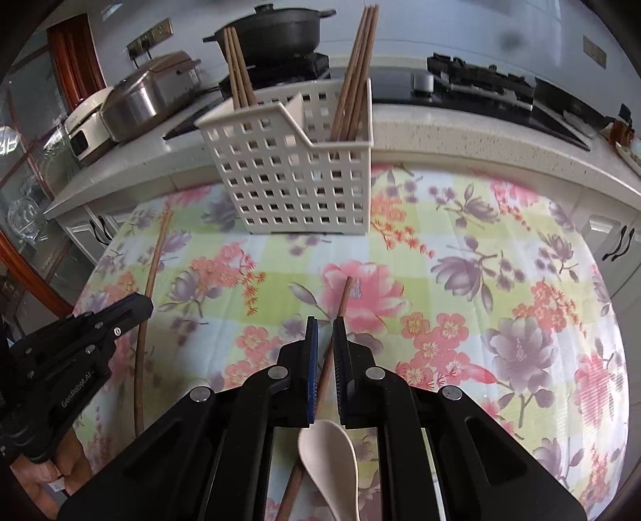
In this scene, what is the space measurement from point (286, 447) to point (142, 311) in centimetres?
14.4

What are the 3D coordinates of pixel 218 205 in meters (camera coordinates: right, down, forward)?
(-0.153, -0.088, 0.337)

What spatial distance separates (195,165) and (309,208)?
0.20 meters

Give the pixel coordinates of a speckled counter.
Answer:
(460, 132)

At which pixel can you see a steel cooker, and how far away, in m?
(148, 93), 0.409 m

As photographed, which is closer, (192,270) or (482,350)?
(482,350)

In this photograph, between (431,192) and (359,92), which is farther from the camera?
(431,192)

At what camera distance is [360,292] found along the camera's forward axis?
21.8cm

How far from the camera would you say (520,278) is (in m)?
0.20

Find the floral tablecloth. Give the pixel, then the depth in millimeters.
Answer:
(500,289), 195 millimeters

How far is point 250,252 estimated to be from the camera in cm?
26.8

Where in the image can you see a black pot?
(277, 29)

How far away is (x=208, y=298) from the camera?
0.773ft

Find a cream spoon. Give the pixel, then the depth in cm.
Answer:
[330,460], 12.4 cm

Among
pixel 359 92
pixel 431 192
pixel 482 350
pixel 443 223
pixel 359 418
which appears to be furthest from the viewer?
pixel 431 192

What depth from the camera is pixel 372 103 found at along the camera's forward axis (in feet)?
0.91

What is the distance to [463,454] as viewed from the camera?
0.04 m

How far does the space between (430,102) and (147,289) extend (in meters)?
0.45

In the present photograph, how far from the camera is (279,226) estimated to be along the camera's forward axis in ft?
0.87

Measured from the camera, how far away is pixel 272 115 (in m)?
0.16

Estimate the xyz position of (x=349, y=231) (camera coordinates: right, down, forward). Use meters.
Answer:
(0.028, -0.035, 0.255)

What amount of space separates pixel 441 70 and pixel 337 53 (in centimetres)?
40.9
